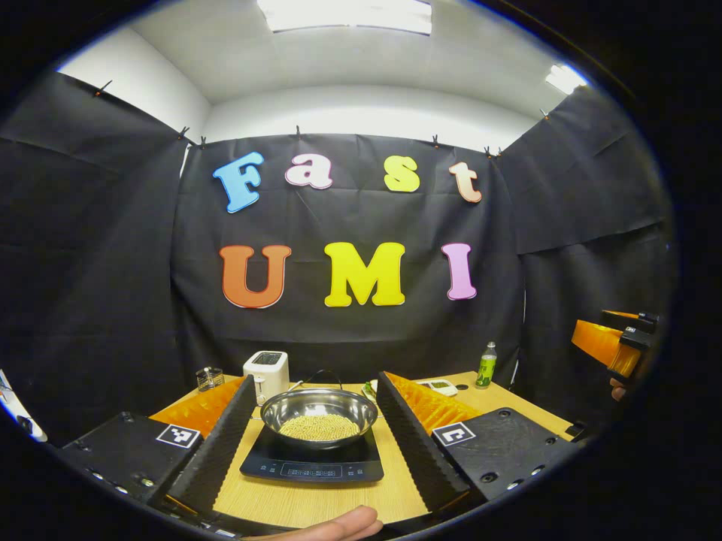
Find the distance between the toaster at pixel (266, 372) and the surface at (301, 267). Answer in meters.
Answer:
0.498
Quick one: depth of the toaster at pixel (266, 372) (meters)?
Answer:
0.582
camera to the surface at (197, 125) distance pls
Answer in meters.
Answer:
1.257
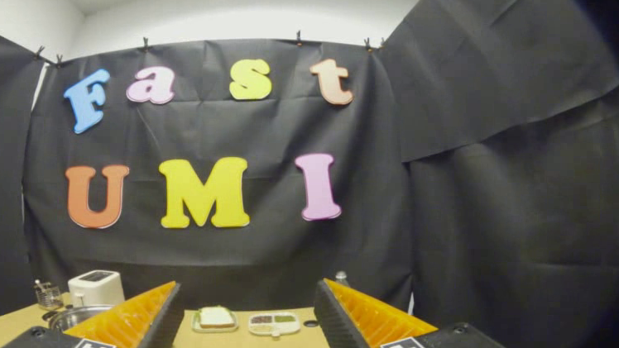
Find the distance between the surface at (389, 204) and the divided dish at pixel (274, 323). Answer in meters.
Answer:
0.733
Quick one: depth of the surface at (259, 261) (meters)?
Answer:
0.999
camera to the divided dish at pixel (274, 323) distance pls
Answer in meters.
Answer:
0.724
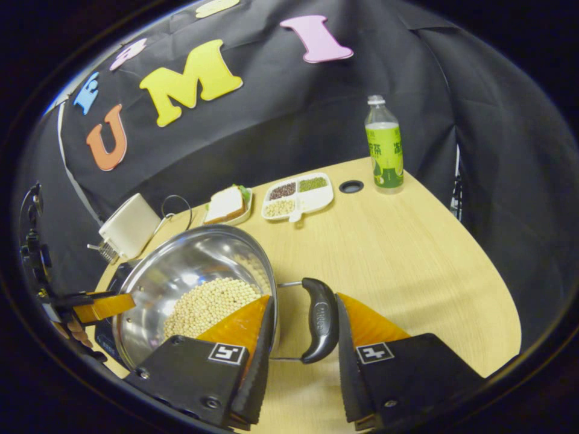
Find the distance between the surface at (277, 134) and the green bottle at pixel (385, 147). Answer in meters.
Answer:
0.413
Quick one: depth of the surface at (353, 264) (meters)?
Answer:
0.255
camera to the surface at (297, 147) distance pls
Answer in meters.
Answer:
0.627
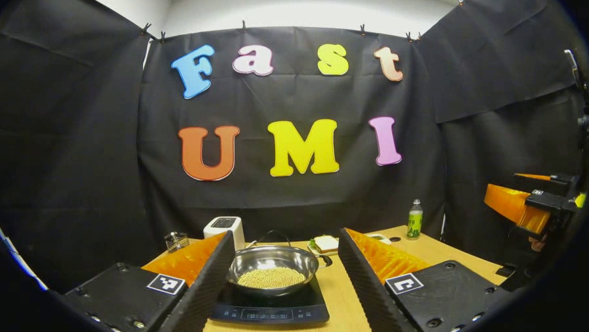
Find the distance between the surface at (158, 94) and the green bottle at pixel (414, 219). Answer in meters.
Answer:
1.403
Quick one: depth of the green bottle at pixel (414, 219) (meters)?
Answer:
0.711
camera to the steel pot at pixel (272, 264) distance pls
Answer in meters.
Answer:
0.560
